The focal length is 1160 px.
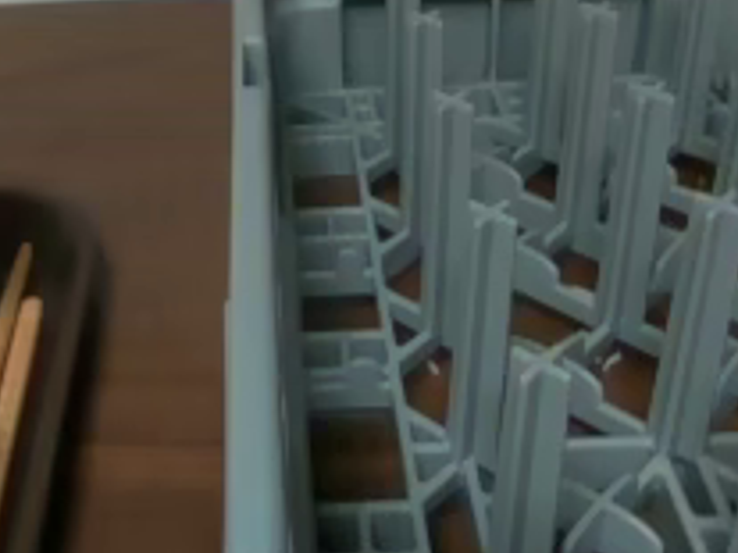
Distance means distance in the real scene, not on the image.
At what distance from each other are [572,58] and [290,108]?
112 mm

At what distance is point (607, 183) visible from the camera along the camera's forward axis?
17.71 inches

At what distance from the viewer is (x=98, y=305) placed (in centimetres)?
39.0

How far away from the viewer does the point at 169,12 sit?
58.4cm

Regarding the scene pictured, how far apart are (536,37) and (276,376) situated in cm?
26.1

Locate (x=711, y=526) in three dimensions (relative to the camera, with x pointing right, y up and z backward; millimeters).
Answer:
(82, -60, -304)

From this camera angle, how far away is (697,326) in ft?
0.98

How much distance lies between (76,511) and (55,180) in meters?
0.18

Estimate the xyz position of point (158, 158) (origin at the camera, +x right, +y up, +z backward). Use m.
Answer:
(-0.087, 0.048, -0.468)

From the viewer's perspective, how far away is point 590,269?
0.42 m

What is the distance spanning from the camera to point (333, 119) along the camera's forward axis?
18.41 inches

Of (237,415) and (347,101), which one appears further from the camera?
(347,101)

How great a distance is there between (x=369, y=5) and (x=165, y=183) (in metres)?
0.11

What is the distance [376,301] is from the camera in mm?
382

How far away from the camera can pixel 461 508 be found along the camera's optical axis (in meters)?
0.31

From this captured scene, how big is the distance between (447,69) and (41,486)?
247 mm

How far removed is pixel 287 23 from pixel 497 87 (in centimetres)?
8.7

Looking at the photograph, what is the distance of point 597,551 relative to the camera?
0.979ft

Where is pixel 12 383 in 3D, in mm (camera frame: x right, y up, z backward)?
(-107, -32, -340)
